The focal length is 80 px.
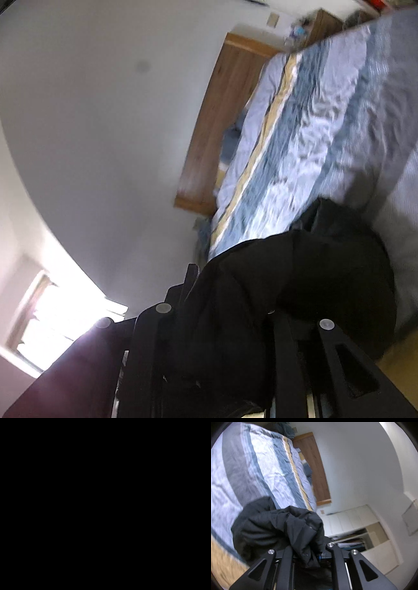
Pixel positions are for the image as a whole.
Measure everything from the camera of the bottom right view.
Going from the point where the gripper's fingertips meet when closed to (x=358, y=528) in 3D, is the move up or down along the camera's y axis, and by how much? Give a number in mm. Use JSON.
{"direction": "down", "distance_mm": 469}

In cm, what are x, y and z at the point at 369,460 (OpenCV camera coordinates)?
(133.9, -117.2, 128.0)

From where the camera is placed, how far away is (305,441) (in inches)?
46.21

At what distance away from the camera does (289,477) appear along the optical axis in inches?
34.62

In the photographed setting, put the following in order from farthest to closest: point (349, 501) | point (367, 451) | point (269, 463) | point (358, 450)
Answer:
1. point (349, 501)
2. point (358, 450)
3. point (367, 451)
4. point (269, 463)

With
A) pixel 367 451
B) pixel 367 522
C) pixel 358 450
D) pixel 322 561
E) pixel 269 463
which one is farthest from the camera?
pixel 367 522

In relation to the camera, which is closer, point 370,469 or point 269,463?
point 269,463

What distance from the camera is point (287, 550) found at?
0.068 meters

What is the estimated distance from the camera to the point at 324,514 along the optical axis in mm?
2525

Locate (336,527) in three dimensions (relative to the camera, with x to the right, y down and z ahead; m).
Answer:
(0.634, 0.488, 2.062)

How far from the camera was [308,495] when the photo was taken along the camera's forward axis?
1575mm

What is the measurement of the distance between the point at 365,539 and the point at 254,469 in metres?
2.469

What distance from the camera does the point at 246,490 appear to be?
0.282 m

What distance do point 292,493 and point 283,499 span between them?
0.267 metres

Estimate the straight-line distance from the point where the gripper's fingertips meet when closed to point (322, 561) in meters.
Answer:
0.066

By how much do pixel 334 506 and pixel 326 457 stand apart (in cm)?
139.9

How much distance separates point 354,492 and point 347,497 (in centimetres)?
25.8

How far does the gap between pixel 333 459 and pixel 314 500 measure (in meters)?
1.060

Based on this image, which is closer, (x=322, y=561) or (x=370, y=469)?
(x=322, y=561)

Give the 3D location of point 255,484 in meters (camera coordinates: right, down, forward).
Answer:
(-0.332, -0.143, 0.347)

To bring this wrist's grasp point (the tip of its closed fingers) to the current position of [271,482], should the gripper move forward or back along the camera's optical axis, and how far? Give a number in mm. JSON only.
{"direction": "forward", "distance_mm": 382}

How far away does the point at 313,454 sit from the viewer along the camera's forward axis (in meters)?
1.377

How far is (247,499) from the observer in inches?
11.22

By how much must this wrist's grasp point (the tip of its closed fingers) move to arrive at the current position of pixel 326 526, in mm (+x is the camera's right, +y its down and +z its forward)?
(354, 452, 2056)

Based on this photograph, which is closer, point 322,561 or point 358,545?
point 322,561

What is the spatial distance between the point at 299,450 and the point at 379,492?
84.06 inches

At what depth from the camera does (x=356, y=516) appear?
213.9cm
